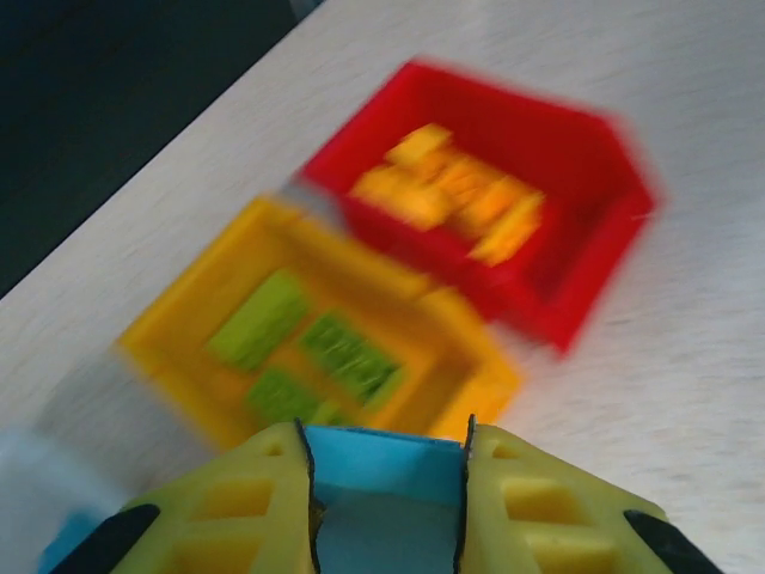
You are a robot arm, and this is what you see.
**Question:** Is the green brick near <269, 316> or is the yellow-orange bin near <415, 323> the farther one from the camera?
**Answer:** The green brick.

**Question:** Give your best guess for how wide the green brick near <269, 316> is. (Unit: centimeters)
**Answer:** 3.4cm.

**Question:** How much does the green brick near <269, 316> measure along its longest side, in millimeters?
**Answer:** 65mm.

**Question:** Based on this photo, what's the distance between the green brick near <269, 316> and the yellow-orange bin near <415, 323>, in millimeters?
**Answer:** 99mm.

